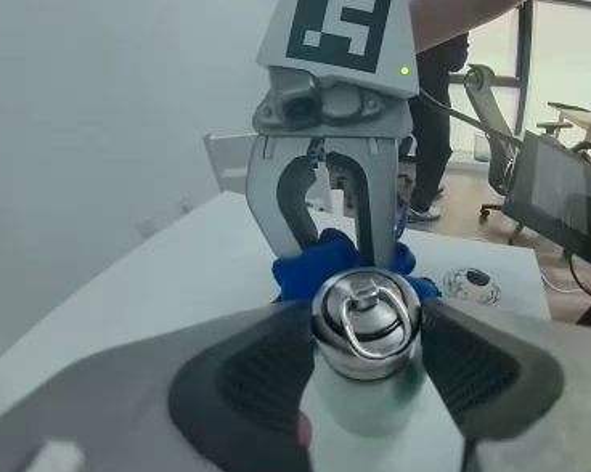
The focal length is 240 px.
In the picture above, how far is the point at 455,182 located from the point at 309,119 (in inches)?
90.14

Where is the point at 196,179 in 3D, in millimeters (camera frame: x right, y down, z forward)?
(-594, -315, 1430)

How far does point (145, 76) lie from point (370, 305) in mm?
1401

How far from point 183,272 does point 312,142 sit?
0.32 metres

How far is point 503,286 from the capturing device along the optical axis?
0.24 meters

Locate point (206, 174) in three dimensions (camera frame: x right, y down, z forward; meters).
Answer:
(-0.554, -0.356, 1.471)

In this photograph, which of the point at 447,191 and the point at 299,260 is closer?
the point at 299,260

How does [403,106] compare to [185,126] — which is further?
[185,126]

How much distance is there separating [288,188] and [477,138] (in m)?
2.44

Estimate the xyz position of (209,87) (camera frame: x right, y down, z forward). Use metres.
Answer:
(-0.546, -0.828, 1.266)

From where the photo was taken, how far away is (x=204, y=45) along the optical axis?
1.12 m

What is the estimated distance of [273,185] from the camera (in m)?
0.15

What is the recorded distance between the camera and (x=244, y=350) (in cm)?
8.1

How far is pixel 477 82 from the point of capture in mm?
1117

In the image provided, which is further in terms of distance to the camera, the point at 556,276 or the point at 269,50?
the point at 556,276

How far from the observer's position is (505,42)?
3.839 feet

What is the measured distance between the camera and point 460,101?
1.68 metres

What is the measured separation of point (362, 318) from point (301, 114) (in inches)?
4.43

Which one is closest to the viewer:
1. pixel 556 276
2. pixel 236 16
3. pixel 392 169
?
pixel 392 169

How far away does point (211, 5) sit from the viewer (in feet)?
3.36

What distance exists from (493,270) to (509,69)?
2469 millimetres

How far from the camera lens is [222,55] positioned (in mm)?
1231

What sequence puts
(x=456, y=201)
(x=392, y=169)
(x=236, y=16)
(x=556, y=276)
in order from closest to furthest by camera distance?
(x=392, y=169)
(x=556, y=276)
(x=236, y=16)
(x=456, y=201)
